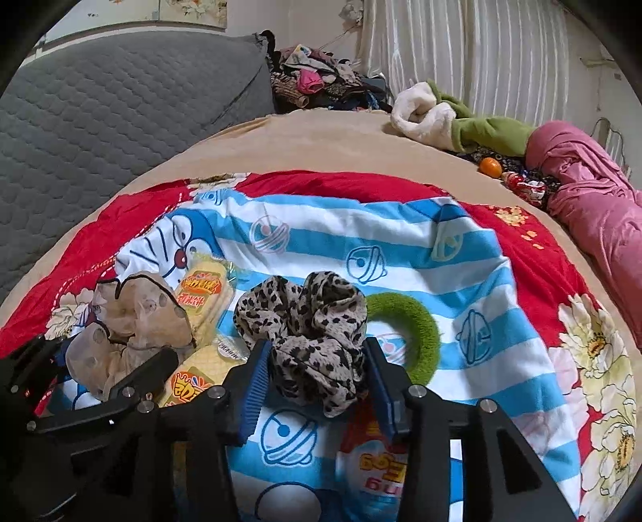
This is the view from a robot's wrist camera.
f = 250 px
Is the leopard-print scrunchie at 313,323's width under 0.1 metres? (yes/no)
Yes
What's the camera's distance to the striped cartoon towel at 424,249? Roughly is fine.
Its depth is about 0.19 metres.
